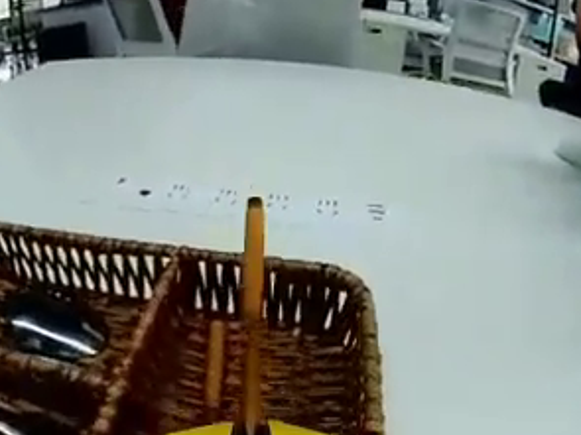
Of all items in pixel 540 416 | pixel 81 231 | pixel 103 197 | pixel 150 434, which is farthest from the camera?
pixel 103 197

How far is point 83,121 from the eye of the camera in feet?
1.600

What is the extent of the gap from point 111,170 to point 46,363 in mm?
273

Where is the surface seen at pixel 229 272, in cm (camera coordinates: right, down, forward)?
(-3.1, 2.8, 20.9)

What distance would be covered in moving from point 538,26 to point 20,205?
4442 millimetres

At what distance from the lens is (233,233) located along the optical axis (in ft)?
1.017

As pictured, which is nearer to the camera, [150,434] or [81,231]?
[150,434]

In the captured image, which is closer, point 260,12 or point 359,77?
point 359,77

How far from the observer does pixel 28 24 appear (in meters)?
3.691

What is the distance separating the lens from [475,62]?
2.313m

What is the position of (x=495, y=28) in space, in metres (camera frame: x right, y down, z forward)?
(1.307, -1.181, 2.184)

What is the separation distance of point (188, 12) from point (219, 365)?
1.019 metres

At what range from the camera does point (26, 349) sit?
0.191 meters

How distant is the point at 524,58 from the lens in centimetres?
236.1

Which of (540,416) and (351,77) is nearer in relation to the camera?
(540,416)

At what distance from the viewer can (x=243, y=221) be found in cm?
32.5

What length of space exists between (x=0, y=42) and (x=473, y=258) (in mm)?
5733

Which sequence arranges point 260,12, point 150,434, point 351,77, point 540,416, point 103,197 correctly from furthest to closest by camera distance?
point 260,12, point 351,77, point 103,197, point 540,416, point 150,434

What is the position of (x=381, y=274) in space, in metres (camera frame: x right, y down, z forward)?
(0.065, 0.040, 0.288)

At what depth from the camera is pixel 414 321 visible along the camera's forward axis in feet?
0.822

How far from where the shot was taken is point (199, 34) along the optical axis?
990mm

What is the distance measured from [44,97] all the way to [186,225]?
0.473 m

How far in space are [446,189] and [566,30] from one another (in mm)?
4243
